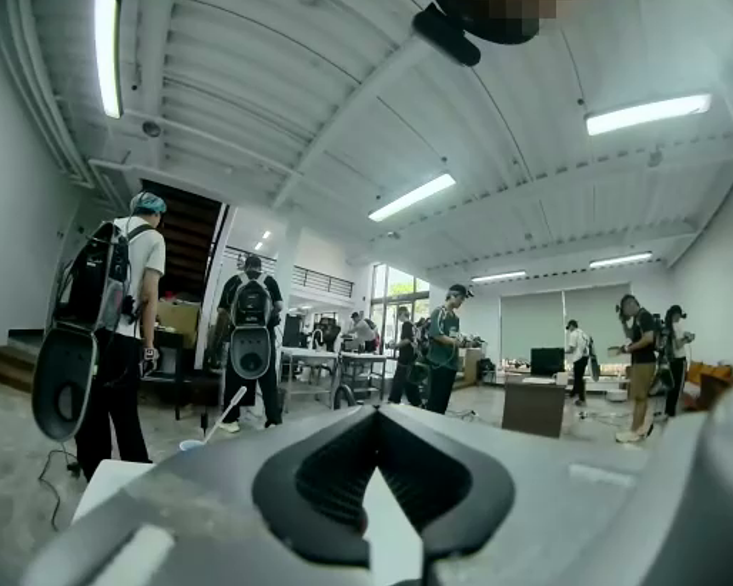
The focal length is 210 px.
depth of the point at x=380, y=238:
375 centimetres
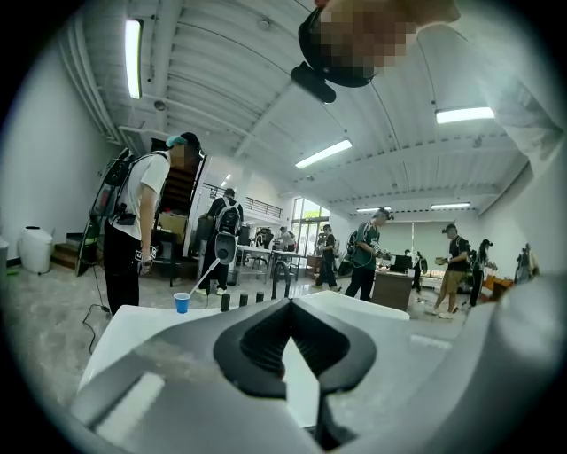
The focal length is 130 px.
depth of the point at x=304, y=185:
353 centimetres
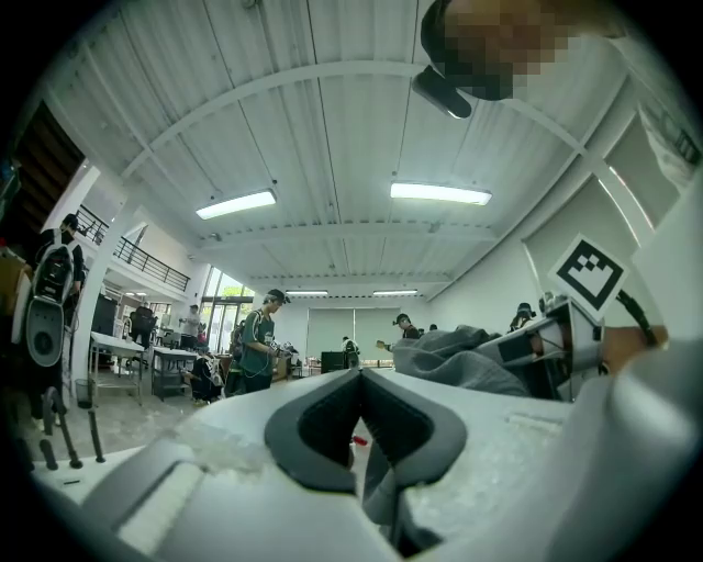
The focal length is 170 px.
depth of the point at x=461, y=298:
360 centimetres
